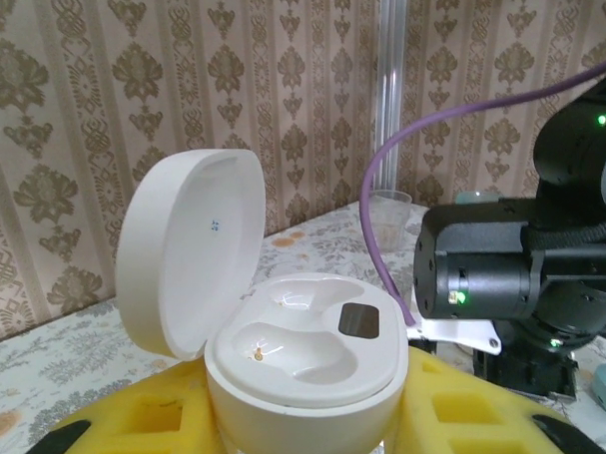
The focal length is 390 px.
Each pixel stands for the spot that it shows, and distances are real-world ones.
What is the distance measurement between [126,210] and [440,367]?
550 mm

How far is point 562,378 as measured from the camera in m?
0.277

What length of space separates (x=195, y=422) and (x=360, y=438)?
27 mm

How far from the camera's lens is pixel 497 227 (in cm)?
21.7

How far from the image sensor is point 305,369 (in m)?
0.070

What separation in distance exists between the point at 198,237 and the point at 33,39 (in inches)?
19.31

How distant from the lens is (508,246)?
21.9 centimetres

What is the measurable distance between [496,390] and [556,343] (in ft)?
0.766

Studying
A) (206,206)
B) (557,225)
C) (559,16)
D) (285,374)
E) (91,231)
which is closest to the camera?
(285,374)

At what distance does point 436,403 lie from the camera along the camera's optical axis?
6.7cm

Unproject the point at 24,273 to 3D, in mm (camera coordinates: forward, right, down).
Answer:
(476, -345, 58)

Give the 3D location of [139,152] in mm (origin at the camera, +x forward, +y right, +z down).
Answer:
(543, -229, -105)

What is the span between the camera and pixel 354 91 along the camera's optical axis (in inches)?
33.11

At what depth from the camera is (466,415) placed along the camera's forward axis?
0.223 feet

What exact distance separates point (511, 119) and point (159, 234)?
2.736 feet

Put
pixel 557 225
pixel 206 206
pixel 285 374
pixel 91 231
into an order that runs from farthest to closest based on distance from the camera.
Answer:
pixel 91 231
pixel 557 225
pixel 206 206
pixel 285 374

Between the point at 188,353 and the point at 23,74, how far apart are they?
0.501m

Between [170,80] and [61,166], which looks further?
[170,80]

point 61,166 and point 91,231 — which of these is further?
point 91,231

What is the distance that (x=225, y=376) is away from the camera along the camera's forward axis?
65 mm

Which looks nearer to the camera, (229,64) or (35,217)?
(35,217)

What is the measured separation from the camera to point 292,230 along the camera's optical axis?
0.755 meters

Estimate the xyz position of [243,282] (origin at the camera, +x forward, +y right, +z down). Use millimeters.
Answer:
(106, -16, 15)
